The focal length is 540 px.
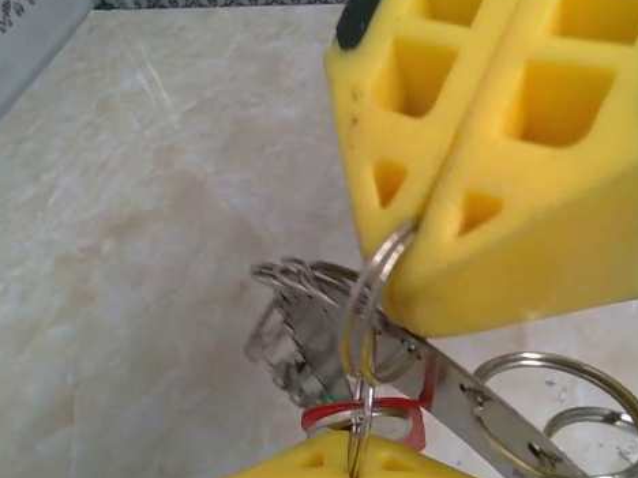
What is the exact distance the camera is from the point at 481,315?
0.230 feet

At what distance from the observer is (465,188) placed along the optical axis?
62 mm

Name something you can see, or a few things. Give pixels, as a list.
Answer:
- red-tagged key (381, 414)

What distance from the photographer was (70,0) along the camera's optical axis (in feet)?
2.401

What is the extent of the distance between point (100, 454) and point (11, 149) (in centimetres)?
36.2

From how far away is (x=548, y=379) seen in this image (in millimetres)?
306

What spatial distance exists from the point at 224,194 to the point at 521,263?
0.412 m

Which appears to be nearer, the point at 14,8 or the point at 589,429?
the point at 589,429

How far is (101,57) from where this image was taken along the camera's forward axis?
0.642 m

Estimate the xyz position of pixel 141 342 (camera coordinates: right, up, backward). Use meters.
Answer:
(-0.125, -0.073, -0.381)

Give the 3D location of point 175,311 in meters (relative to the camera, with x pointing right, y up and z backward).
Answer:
(-0.104, -0.053, -0.393)

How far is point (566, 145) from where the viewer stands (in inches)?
2.63

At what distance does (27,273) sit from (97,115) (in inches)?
7.81

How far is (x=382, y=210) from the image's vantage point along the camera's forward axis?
0.068 m

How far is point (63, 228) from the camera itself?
47.1 cm

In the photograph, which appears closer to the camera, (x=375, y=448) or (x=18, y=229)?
(x=375, y=448)

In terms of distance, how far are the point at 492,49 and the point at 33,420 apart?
0.388m

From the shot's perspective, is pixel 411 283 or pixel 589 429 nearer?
pixel 411 283
